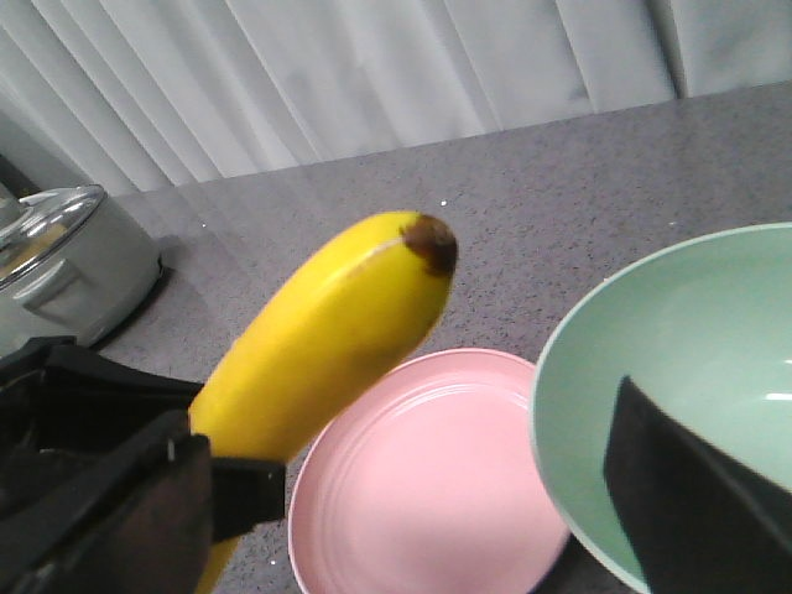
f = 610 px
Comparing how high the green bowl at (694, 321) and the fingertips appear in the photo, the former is higher.
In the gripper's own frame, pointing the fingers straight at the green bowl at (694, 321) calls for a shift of 6.4 inches right and 2.6 inches down.
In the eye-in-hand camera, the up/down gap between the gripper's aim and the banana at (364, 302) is 0.6 inches up.
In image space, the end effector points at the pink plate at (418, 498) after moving down.
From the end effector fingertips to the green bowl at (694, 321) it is 10.8 inches.
